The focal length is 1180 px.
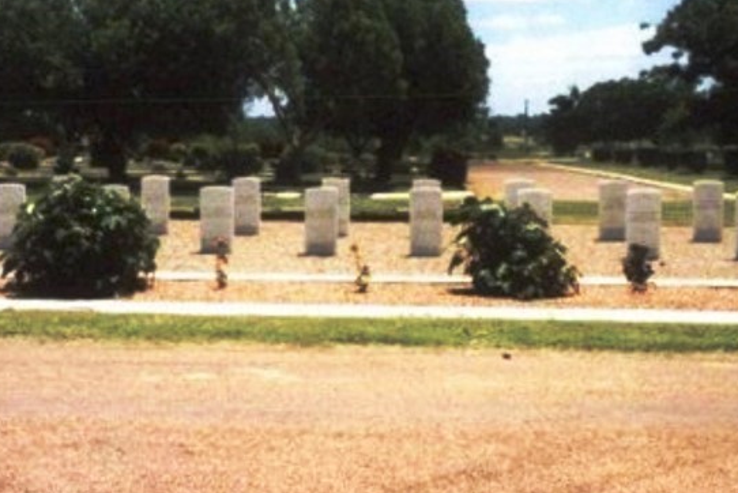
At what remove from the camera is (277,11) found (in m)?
46.4

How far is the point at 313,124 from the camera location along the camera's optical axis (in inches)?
1781

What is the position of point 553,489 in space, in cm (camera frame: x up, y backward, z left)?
(-140, -698, -106)

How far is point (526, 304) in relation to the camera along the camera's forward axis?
50.3 ft

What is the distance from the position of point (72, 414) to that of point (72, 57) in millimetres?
35508

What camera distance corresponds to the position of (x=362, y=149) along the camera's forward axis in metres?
60.5

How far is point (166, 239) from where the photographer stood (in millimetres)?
22261

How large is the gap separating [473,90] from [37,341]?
1473 inches

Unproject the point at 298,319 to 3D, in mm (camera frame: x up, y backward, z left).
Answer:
(-820, -13370, 795)

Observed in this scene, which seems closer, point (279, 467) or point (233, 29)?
point (279, 467)

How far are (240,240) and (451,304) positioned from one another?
803 cm

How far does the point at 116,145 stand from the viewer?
42.4 m

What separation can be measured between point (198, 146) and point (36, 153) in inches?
304

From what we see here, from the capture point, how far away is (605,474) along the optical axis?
7.30 metres

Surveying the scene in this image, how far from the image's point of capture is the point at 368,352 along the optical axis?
1160 centimetres

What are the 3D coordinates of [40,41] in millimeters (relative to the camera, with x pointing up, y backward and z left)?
(7557, -42786, 12129)

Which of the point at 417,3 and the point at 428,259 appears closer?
the point at 428,259

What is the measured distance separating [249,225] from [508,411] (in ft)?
49.1

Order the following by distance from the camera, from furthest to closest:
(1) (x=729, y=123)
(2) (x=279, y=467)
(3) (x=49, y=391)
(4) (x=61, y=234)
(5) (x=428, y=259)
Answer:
(1) (x=729, y=123) > (5) (x=428, y=259) > (4) (x=61, y=234) > (3) (x=49, y=391) > (2) (x=279, y=467)

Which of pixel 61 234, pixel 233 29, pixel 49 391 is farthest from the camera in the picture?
pixel 233 29

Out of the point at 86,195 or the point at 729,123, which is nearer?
the point at 86,195

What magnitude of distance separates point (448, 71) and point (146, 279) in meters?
32.6

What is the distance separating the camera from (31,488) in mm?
6638
